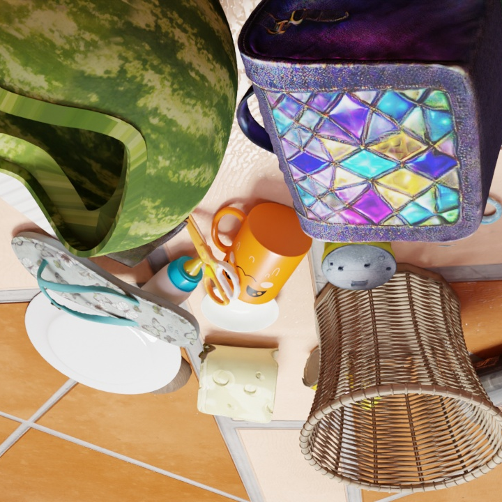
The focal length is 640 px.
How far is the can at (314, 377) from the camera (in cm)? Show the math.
Edges: (307, 357), (369, 409)
Physical size across the view ≈ 11.7 cm
Size in pixels = √((369 − 307)² + (409 − 357)²) = 81 px
Distance from the camera = focal length × physical size ÷ size in pixels = 640 × 11.7 ÷ 81 = 92.4 cm
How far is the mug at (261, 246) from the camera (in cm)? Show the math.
Edges: (261, 202), (261, 303)
Physical size across the view ≈ 11.7 cm
Size in pixels = 303 − 202 = 101 px
Distance from the camera = focal length × physical size ÷ size in pixels = 640 × 11.7 ÷ 101 = 74.1 cm
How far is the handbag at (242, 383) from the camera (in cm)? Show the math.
Edges: (199, 384), (276, 383)
Physical size across the view ≈ 11.6 cm
Size in pixels = √((276 − 199)² + (384 − 383)²) = 77 px
Distance from the camera = focal length × physical size ÷ size in pixels = 640 × 11.6 ÷ 77 = 96.4 cm
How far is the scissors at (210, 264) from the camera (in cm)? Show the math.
Edges: (190, 214), (228, 302)
Physical size across the view ≈ 11.2 cm
Size in pixels = √((228 − 190)² + (302 − 214)²) = 96 px
Distance from the camera = focal length × physical size ÷ size in pixels = 640 × 11.2 ÷ 96 = 74.7 cm
